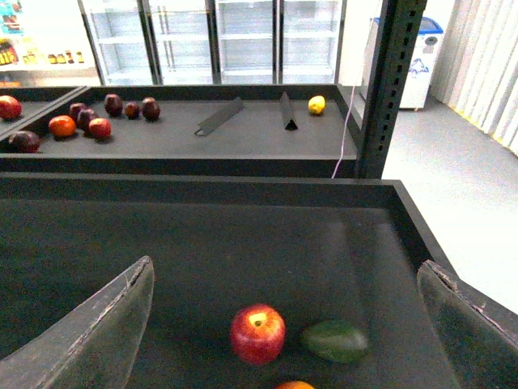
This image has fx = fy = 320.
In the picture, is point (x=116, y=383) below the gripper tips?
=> Yes.
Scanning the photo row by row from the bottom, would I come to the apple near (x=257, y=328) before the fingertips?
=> Yes.
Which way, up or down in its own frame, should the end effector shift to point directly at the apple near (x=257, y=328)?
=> For pointing at the apple near (x=257, y=328), the required vertical shift in the gripper frame is down.
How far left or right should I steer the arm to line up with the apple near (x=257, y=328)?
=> The TCP must translate sideways to align with the apple near (x=257, y=328), by 1.1 centimetres left.
